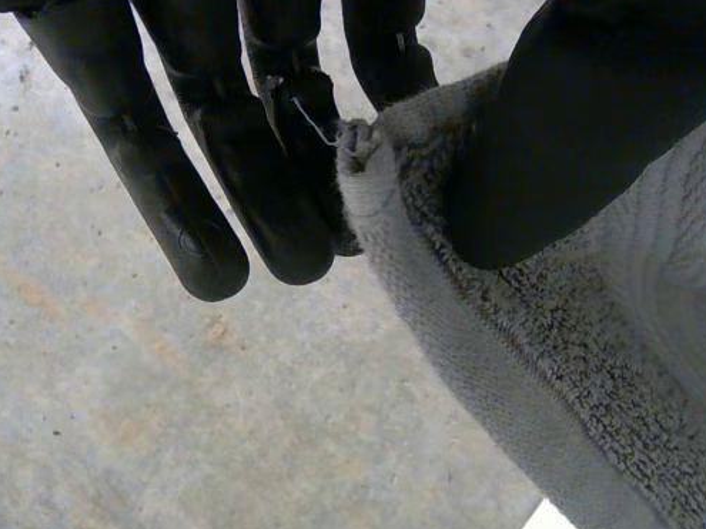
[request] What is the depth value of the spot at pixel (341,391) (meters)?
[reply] Estimated at 0.629 meters.
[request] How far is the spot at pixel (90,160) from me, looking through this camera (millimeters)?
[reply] The spot at pixel (90,160) sits about 648 millimeters away.
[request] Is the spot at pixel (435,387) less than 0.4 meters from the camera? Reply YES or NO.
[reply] NO
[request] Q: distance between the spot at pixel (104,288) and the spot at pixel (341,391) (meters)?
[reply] About 0.289 meters.
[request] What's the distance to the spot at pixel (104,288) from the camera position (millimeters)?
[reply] Somewhere near 627 millimeters.
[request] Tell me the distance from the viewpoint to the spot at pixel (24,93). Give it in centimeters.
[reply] Its depth is about 65.4 centimeters.
